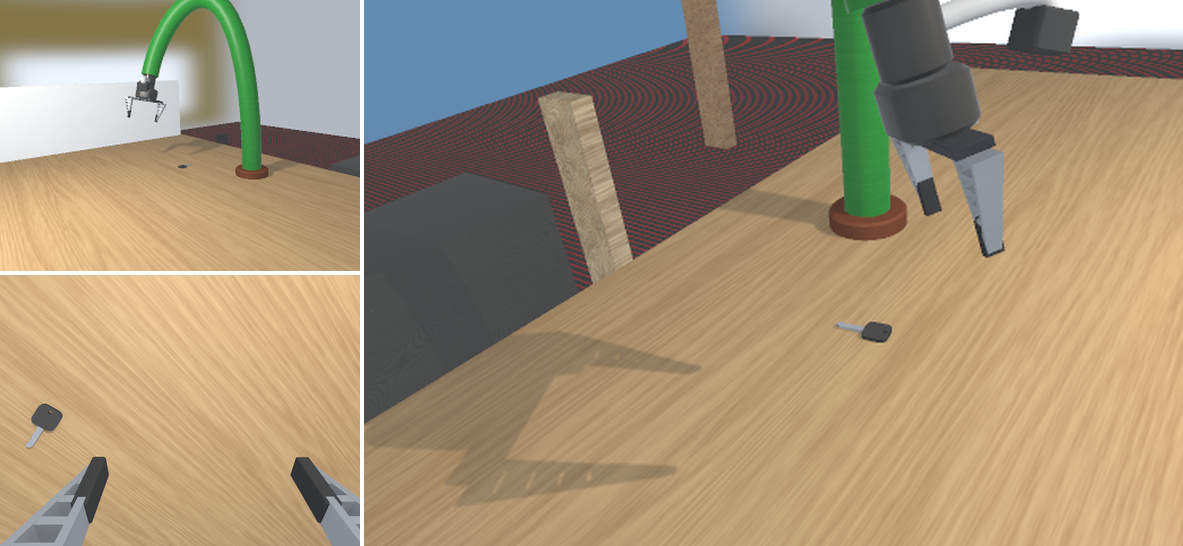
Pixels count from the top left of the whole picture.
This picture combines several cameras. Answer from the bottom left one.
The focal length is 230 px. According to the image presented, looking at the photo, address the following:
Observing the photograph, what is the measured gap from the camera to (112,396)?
0.792 ft

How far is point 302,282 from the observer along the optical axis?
24.4cm

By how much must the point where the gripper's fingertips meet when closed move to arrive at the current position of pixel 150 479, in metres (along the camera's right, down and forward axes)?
(-0.045, 0.057, 0.172)

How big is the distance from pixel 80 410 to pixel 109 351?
68 millimetres

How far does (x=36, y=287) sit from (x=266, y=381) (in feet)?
0.806

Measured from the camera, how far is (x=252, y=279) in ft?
0.770

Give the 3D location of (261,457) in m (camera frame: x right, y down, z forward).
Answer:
(0.103, 0.059, 0.295)

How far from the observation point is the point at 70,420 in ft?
0.789

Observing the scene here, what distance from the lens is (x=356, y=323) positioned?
0.880 ft

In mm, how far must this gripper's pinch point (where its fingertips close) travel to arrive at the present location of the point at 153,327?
170

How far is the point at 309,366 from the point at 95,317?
23.9 cm

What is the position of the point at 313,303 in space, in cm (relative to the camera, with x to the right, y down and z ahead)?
(14.5, -11.6, 25.3)

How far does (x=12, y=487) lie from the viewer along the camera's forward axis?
0.248 m

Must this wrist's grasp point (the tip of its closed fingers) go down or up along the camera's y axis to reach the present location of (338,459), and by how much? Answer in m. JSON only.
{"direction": "down", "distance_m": 0.042}

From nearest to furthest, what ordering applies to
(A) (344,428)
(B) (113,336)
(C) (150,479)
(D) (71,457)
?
(B) (113,336) → (D) (71,457) → (C) (150,479) → (A) (344,428)

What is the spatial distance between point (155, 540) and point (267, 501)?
158mm

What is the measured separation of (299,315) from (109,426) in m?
0.238

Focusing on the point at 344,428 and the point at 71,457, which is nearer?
the point at 71,457

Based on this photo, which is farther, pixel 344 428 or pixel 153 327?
pixel 344 428

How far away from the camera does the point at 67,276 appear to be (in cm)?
20.6

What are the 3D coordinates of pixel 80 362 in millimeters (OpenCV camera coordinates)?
(-97, -46, 227)

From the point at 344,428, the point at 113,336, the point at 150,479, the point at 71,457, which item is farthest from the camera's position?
the point at 344,428

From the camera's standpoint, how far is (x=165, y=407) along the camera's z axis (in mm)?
255

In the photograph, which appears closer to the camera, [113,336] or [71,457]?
[113,336]

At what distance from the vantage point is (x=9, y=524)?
25.9cm

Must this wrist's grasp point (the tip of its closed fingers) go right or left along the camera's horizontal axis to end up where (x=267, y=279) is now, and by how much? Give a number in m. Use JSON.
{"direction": "right", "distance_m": 0.080}

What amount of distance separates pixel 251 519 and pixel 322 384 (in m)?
0.198
